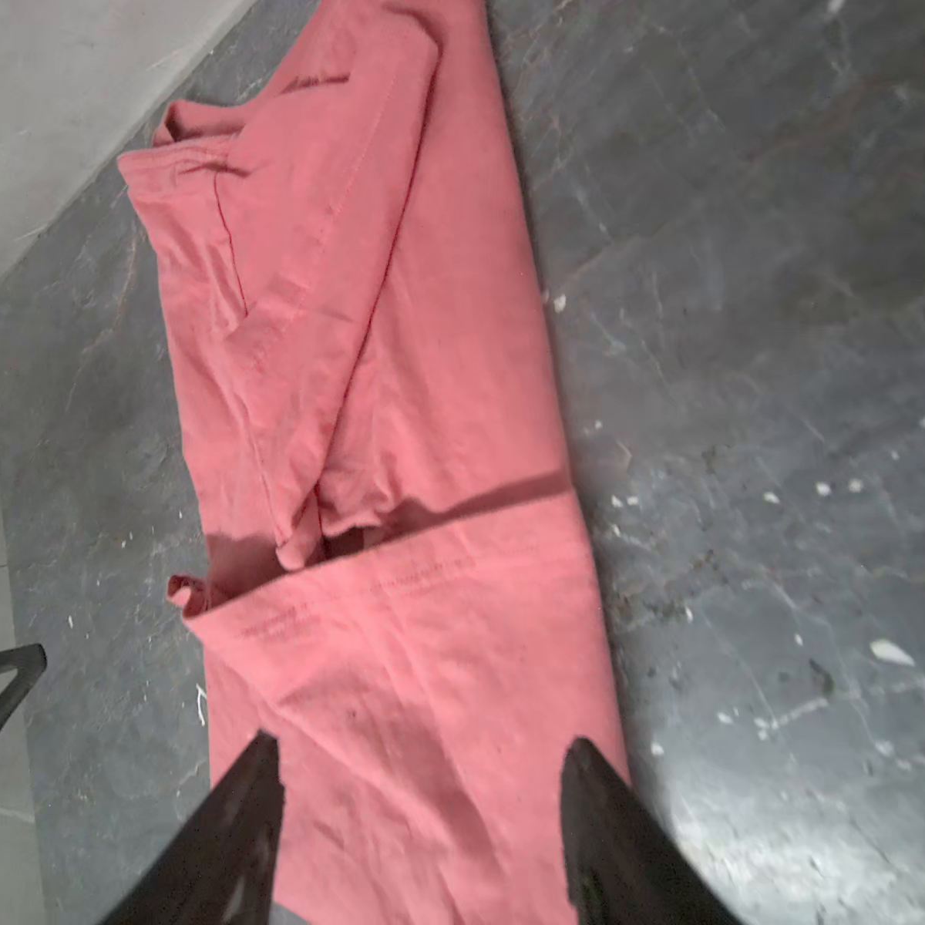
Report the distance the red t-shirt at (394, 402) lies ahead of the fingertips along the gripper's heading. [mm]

164 millimetres

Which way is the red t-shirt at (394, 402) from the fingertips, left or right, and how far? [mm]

Left 10 millimetres

